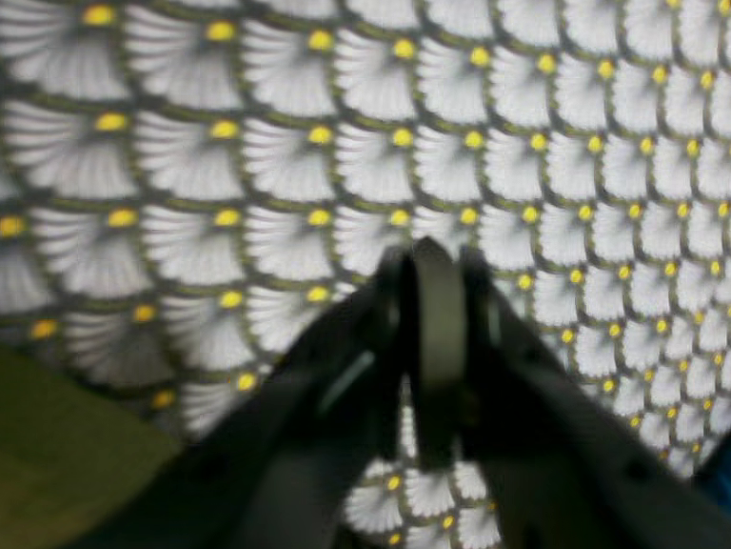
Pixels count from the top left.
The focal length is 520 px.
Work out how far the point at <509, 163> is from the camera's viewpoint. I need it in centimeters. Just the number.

19.3

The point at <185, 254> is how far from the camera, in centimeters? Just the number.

16.6

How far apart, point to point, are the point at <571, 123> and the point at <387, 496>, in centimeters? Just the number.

16.9

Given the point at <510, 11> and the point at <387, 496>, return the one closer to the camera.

point at <510, 11>

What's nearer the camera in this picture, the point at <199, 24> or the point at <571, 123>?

point at <199, 24>

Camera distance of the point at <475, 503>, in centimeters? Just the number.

23.2

